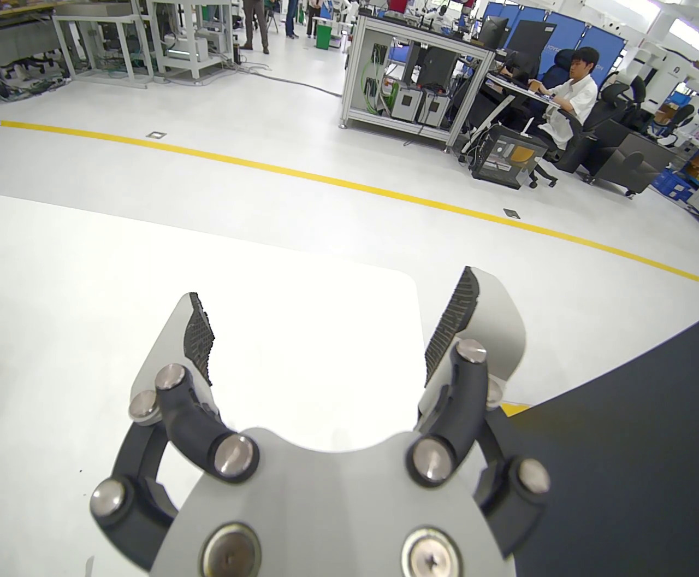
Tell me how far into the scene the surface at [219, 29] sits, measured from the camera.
321.8 centimeters

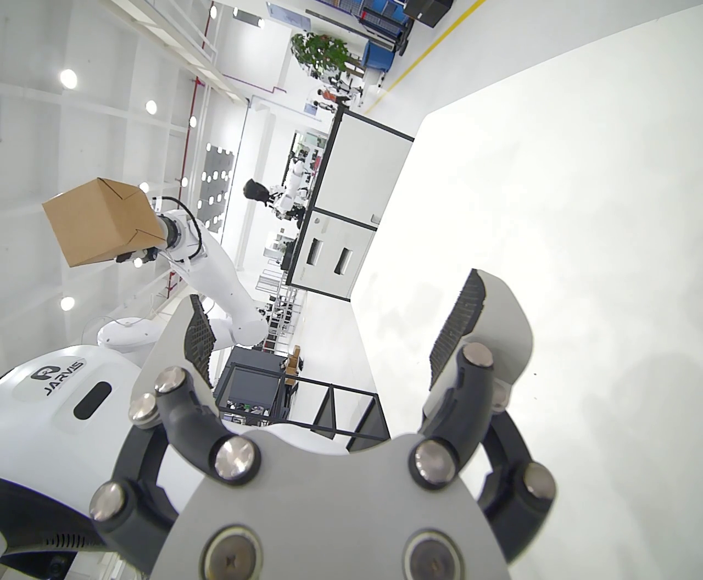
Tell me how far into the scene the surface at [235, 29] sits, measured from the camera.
498.0 centimeters

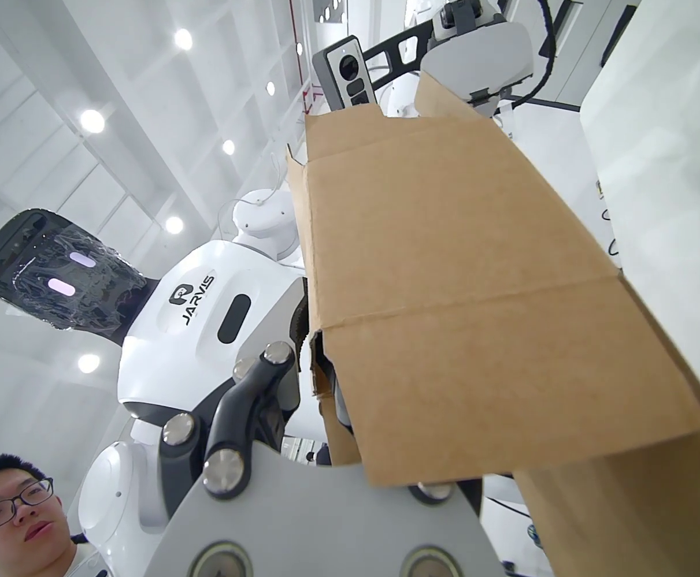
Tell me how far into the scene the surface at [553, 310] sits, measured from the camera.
6.6 centimeters

